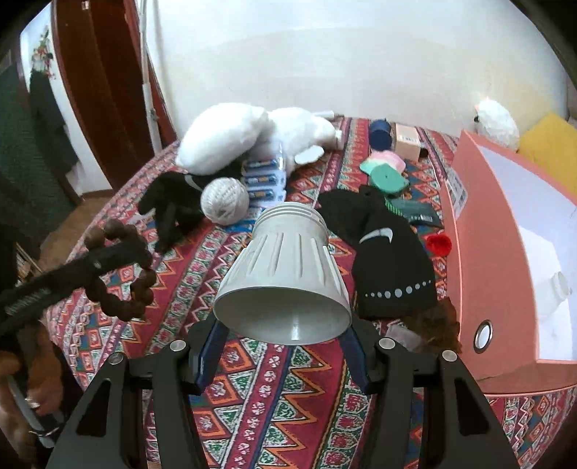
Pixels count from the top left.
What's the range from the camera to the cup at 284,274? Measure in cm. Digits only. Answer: 6.9
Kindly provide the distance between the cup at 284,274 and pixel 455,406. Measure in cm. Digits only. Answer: 6.0
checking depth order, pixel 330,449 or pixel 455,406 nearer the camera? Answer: pixel 455,406
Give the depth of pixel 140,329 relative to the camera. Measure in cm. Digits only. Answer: 23.9
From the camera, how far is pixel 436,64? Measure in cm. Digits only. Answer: 49.0
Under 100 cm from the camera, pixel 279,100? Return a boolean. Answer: True
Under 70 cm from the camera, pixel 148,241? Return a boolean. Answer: True
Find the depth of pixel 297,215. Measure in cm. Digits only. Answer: 10.2
